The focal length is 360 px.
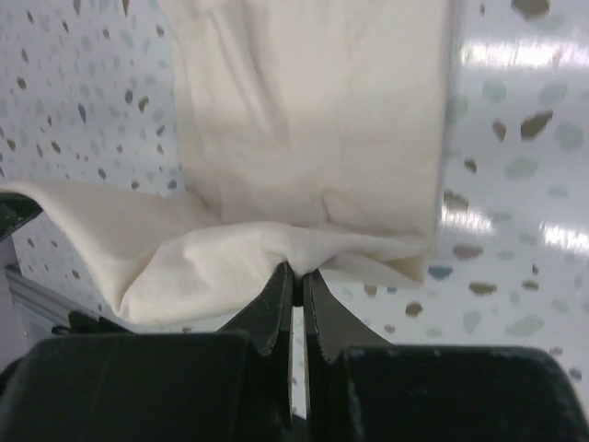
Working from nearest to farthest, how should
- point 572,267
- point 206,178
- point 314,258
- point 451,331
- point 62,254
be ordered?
point 314,258, point 572,267, point 451,331, point 206,178, point 62,254

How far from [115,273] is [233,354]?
0.175 metres

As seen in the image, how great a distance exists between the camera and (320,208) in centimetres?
30.9

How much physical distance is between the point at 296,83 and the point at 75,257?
17.86 inches

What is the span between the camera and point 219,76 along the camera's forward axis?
317mm

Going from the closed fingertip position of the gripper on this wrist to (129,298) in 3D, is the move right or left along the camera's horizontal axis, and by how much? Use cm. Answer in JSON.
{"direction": "left", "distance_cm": 8.5}

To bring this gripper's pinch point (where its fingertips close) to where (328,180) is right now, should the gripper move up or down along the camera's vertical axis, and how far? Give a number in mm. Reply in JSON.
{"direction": "up", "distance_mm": 56}

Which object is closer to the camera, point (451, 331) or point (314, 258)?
point (314, 258)

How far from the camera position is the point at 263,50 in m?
0.292

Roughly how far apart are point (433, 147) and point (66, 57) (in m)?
0.411

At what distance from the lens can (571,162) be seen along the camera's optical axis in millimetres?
221

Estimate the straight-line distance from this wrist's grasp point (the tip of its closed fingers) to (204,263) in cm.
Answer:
5.1

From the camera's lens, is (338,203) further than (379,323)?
No

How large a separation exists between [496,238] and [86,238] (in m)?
0.259

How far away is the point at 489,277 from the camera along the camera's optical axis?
0.265 metres

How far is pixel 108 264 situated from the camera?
183mm

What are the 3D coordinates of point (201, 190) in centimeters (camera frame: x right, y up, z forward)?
(-10.1, 3.7, 36.4)

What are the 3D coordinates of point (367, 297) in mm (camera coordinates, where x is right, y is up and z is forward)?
(58, -63, 319)

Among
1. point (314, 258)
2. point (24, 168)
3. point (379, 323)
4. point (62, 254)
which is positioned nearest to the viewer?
point (314, 258)

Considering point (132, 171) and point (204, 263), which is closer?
point (204, 263)

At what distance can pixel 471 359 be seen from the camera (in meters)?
0.032

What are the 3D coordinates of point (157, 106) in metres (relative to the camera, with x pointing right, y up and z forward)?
(-0.145, 0.121, 0.362)

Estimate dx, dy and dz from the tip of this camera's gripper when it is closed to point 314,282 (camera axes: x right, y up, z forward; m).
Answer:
(0.005, 0.000, -0.032)

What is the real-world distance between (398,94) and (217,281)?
181 millimetres

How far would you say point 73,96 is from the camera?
0.419 m

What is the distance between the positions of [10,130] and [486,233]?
616mm

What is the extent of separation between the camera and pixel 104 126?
0.410m
